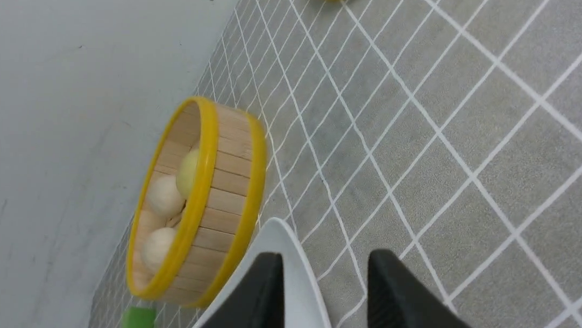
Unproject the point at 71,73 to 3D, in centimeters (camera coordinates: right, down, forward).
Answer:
(-35.4, -14.6, 80.2)

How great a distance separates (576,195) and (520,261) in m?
0.037

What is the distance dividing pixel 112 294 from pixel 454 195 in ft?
2.872

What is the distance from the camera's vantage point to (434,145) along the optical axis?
279mm

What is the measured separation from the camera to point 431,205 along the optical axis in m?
0.268

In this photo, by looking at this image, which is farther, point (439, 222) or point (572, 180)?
point (439, 222)

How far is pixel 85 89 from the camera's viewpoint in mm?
825

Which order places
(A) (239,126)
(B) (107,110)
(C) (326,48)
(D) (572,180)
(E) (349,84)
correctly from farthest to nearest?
(B) (107,110), (A) (239,126), (C) (326,48), (E) (349,84), (D) (572,180)

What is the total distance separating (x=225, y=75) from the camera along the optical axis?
70.8 cm

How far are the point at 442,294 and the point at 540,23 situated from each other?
5.59 inches

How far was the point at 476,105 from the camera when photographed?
0.259 meters

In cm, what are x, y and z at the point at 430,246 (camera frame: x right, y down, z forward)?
(7.5, 4.4, 26.0)

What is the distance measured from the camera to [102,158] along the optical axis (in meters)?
0.917

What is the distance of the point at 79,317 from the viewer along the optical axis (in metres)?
1.163

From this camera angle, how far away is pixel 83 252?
41.33 inches

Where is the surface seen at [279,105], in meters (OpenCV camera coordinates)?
(-0.011, -0.059, 0.496)

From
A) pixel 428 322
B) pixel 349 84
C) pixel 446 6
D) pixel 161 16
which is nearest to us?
pixel 428 322

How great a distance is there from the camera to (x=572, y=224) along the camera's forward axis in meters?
0.195

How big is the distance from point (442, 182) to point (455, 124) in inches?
1.31

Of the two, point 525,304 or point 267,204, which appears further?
point 267,204

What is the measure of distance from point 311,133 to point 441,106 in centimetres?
15.2

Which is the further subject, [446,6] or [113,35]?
[113,35]

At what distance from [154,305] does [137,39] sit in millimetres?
410
